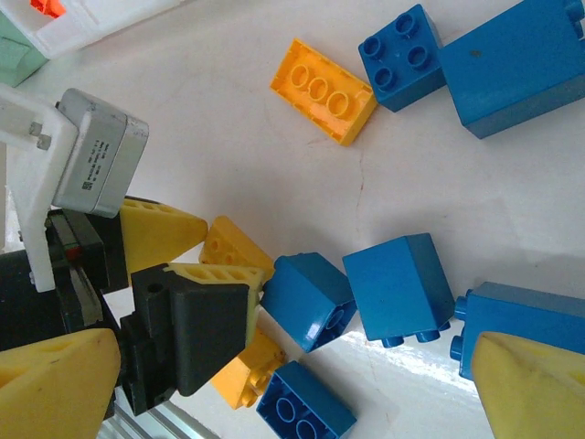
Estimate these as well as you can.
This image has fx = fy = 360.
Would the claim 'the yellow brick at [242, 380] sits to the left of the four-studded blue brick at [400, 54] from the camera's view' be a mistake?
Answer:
no
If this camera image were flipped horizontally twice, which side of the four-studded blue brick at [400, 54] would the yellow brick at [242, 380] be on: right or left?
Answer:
left
